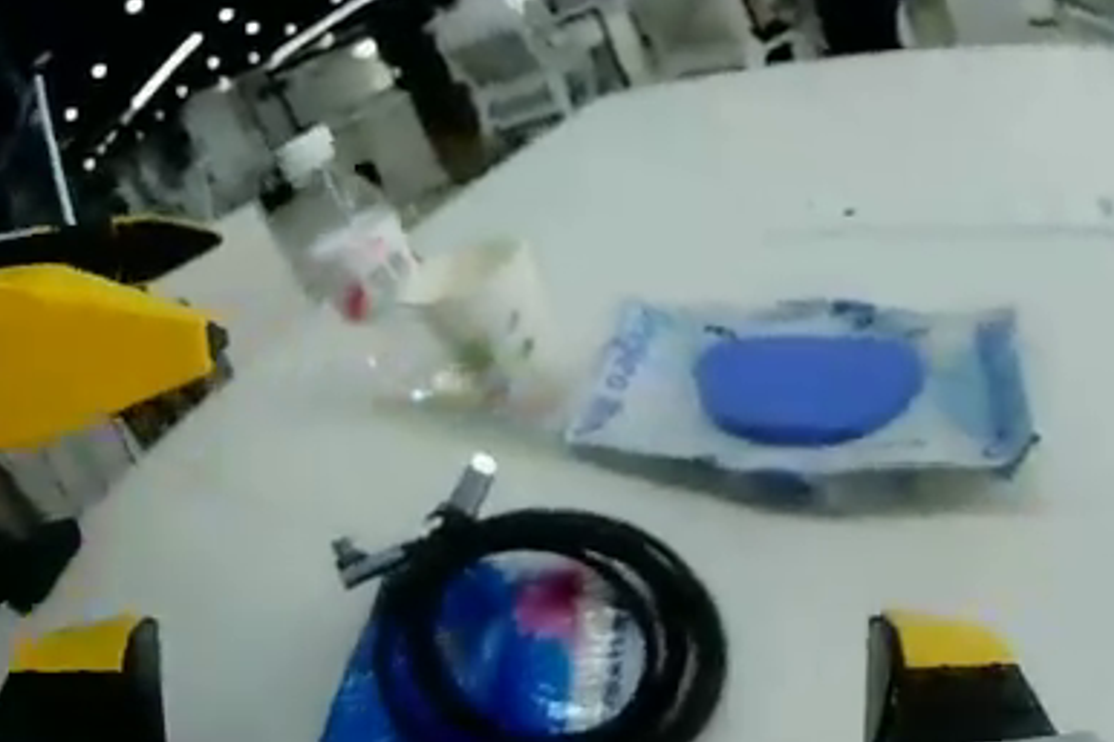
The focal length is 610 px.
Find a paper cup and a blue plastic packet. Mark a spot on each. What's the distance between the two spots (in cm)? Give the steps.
Paper cup: pixel (477, 298), depth: about 29.6 cm
Blue plastic packet: pixel (541, 653), depth: about 19.5 cm
Gap across the image: about 13.4 cm
Depth gap = 29.6 - 19.5 = 10.1 cm
Straight-line distance = sqrt(gap across the image^2 + depth gap^2) = sqrt(13.4^2 + 10.1^2) = 16.8 cm
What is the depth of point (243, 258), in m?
1.96
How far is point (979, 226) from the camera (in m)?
0.29
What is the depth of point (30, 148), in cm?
50.8
